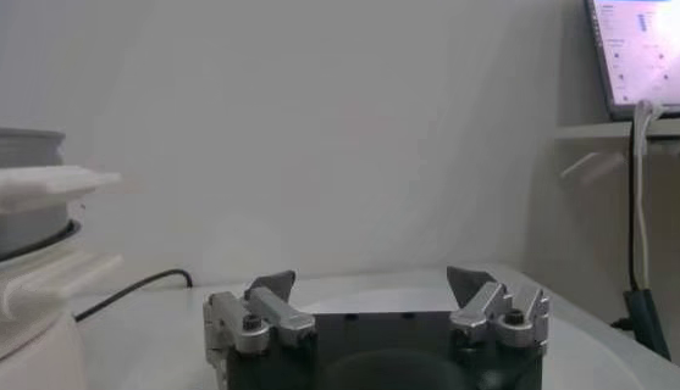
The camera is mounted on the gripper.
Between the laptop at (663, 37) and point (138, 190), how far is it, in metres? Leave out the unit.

0.84

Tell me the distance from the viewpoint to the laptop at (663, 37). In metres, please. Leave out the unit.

0.60

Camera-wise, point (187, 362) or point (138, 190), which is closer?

point (187, 362)

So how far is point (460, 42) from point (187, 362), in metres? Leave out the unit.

0.59

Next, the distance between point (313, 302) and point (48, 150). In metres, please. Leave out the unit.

0.35

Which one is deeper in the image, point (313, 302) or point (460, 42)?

point (460, 42)

